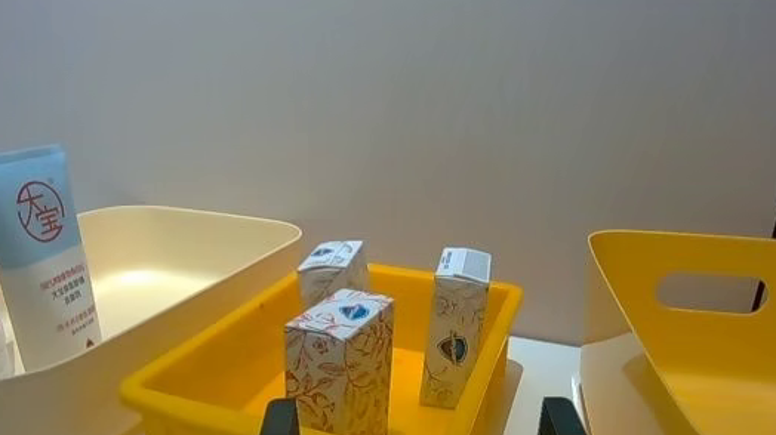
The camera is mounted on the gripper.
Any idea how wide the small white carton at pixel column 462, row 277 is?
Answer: around 33 mm
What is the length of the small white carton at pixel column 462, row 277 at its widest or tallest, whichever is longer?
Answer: around 112 mm
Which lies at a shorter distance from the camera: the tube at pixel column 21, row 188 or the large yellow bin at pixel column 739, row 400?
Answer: the tube
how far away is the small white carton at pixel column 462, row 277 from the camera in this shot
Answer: around 372 mm
